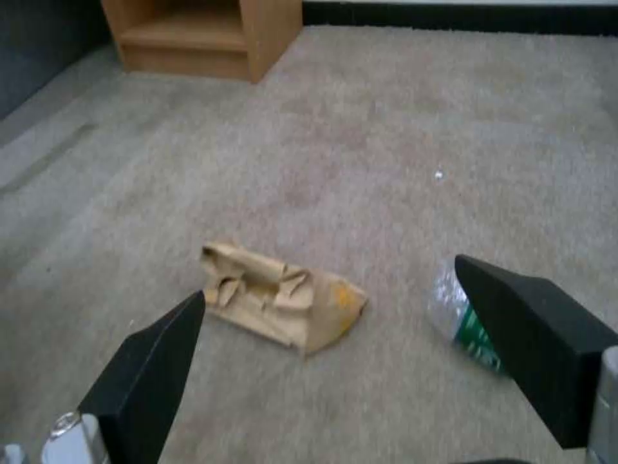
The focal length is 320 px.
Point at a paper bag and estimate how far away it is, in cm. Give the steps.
Position in the image: (279, 300)
Opposite edges: (202, 264), (350, 327)
Apparent span = √((350 - 202)² + (327 - 264)²) = 161 px
True span ≈ 16.0 cm
Distance = focal length · true span / apparent span = 320 · 16.0 / 161 = 31.8 cm
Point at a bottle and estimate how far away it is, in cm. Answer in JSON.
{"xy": [458, 316], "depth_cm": 27.7}
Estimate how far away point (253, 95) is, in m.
0.671
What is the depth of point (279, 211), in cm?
44.6
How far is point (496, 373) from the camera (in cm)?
28.7
